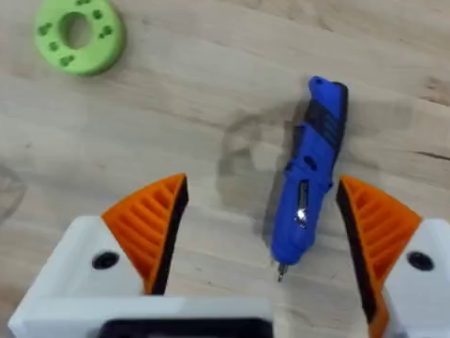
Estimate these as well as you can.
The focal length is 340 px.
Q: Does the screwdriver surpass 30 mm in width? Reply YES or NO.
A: YES
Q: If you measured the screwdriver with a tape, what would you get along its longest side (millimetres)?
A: It's 227 mm long.
